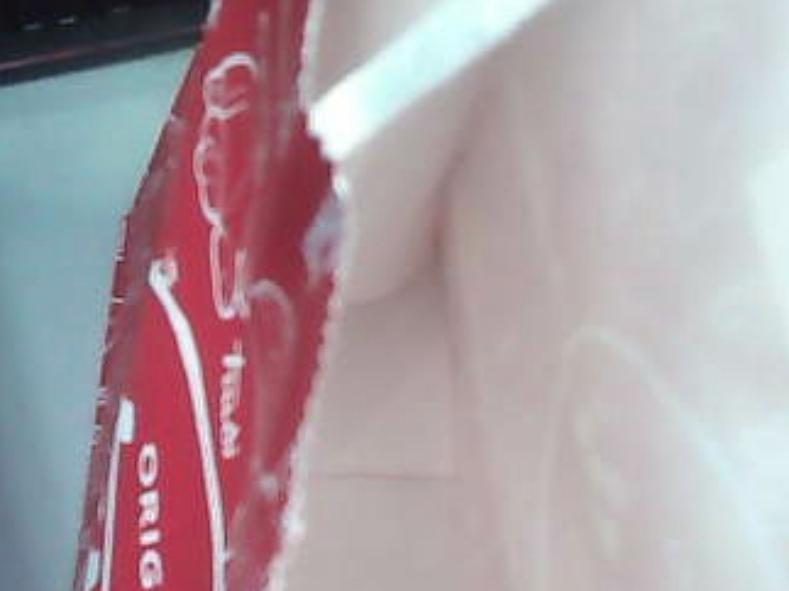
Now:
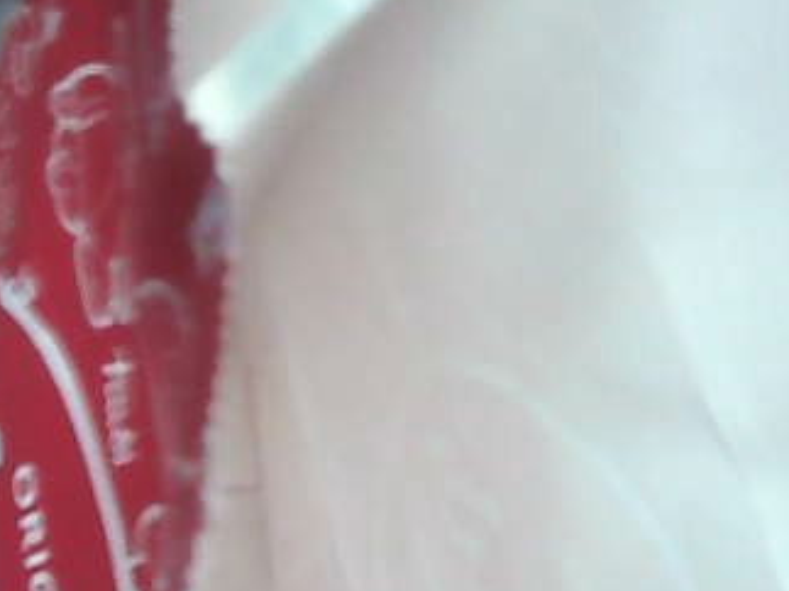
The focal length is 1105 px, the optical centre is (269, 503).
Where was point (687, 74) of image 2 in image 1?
out of view
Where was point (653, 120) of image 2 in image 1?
out of view
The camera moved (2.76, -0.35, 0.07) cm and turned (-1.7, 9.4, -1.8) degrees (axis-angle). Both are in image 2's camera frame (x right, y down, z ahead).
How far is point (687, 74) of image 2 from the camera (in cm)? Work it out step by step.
Same point in image 1: out of view, so can't triangulate
Estimated depth ≈ 20.1 cm
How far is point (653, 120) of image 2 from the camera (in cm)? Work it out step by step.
Same point in image 1: out of view, so can't triangulate
Estimated depth ≈ 20.2 cm
